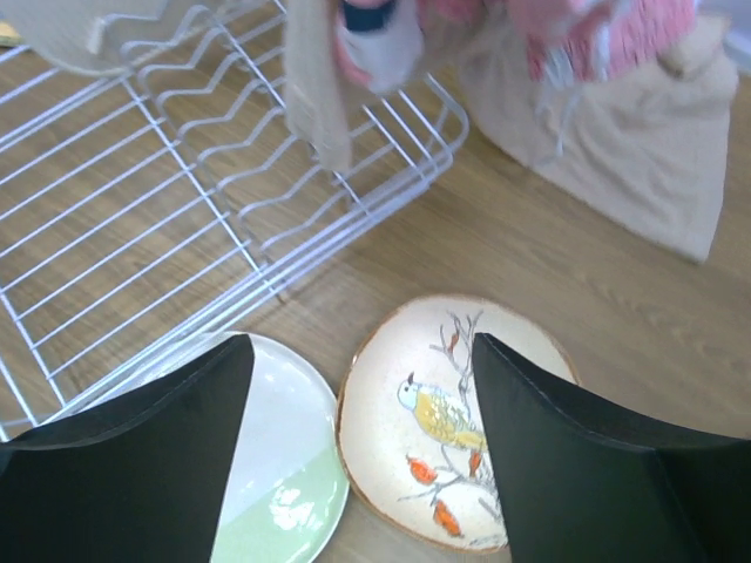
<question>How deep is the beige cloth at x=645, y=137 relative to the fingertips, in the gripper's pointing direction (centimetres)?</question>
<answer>about 31.4 centimetres</answer>
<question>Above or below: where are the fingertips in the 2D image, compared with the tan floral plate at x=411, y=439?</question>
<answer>above</answer>
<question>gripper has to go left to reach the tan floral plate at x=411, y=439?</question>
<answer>no</answer>
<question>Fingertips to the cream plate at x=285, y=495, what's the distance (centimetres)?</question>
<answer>about 27.4 centimetres</answer>
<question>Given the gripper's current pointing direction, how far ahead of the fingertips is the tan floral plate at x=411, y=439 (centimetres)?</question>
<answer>about 6.4 centimetres</answer>
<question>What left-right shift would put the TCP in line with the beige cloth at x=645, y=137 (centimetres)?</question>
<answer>27.0 centimetres to the right</answer>
